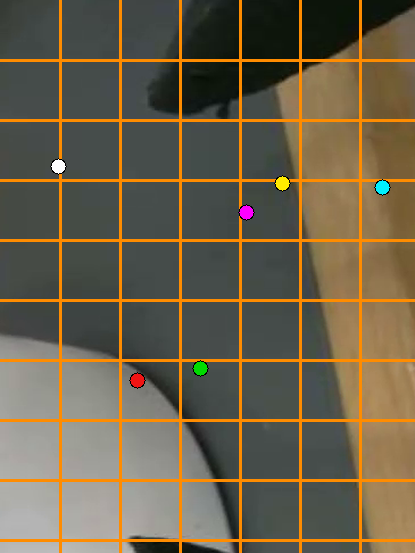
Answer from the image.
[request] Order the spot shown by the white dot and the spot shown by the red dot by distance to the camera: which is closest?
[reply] The spot shown by the red dot is the nearer one.
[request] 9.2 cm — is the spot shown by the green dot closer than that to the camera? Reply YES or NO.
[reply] NO
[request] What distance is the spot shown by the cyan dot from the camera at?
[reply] Approximately 17.2 cm.
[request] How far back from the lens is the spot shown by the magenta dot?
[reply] Somewhere near 20.6 cm.
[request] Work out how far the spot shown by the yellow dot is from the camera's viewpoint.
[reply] It's 19.5 cm away.
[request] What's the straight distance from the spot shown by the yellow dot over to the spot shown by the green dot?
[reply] Looks like 7.1 cm.
